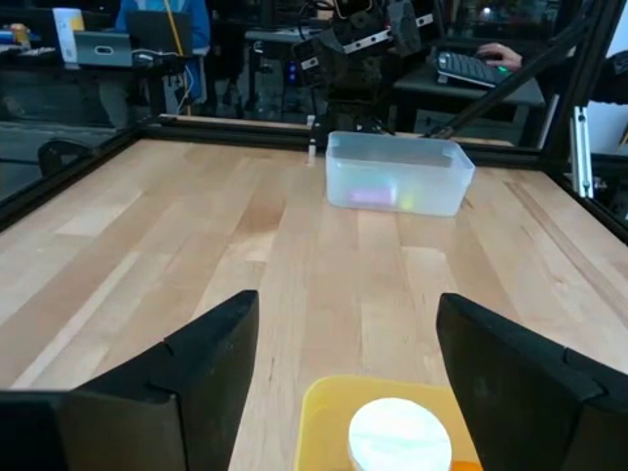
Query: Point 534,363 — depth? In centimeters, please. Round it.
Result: 7 centimeters
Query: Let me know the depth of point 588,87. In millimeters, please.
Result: 679 millimeters
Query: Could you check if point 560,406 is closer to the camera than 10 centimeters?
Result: yes
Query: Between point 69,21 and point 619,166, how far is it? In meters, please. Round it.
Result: 2.27 meters
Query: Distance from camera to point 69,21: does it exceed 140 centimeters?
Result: yes
